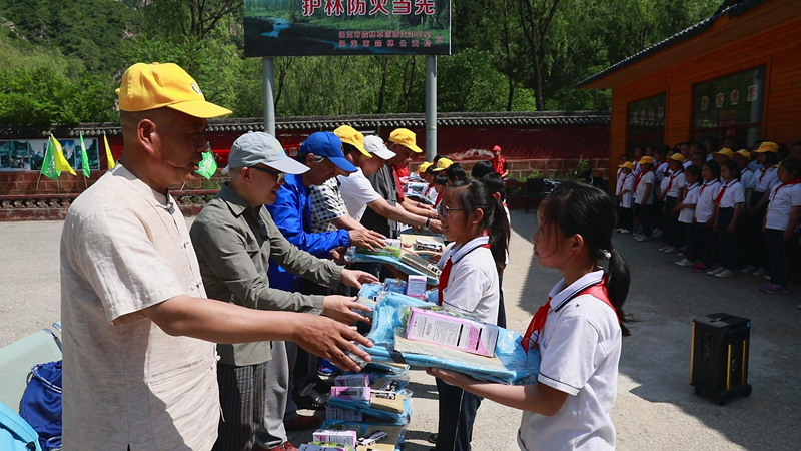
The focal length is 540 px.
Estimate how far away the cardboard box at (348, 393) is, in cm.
339.8
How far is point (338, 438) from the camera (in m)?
2.83
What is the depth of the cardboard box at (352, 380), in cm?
350.2
